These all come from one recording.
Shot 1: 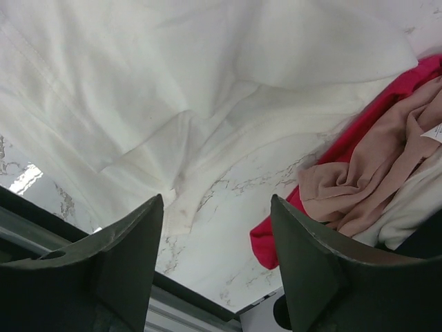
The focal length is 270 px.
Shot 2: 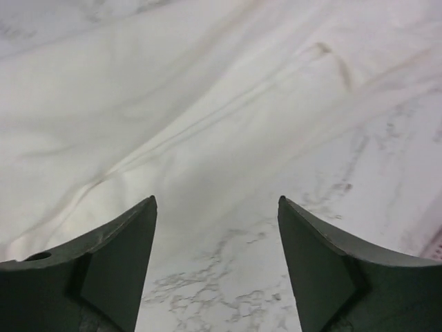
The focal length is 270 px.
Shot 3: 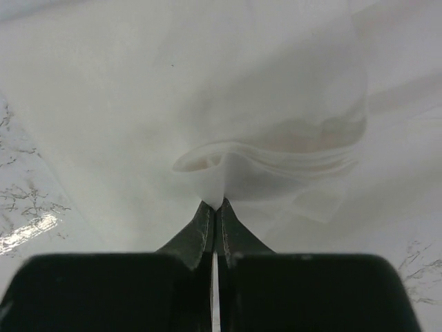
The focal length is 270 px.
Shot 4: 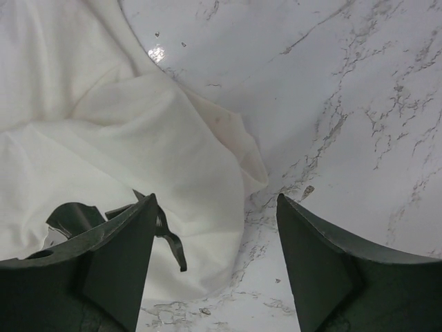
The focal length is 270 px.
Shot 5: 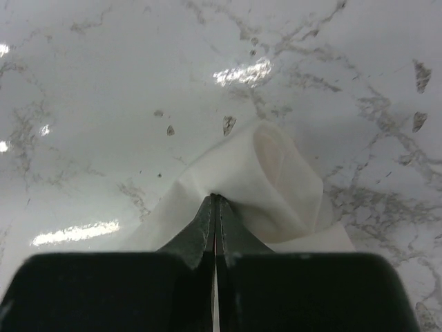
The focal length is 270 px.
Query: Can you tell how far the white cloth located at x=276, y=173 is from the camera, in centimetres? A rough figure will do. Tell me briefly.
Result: Somewhere near 14cm.
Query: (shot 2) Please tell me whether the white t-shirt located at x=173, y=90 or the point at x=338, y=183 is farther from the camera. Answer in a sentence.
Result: That's the point at x=338, y=183.
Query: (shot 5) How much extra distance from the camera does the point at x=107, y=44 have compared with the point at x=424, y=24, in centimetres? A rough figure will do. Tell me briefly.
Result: About 4cm.
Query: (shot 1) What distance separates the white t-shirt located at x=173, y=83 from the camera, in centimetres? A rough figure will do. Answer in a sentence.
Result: It's about 18cm away.
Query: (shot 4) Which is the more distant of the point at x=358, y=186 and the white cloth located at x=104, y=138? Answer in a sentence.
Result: The point at x=358, y=186 is further.
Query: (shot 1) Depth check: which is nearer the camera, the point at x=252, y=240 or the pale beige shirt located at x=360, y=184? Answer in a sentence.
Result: The nearer one is the pale beige shirt located at x=360, y=184.
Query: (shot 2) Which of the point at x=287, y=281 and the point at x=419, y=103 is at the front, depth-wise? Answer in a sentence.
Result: The point at x=287, y=281 is the nearer one.
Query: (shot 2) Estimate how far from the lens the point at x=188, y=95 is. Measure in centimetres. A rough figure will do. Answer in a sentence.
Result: The camera is 25cm from the point at x=188, y=95.
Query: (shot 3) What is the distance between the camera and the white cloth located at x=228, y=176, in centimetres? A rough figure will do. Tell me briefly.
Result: About 15cm.
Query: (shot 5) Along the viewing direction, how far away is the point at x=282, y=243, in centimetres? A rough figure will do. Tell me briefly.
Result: Roughly 15cm.
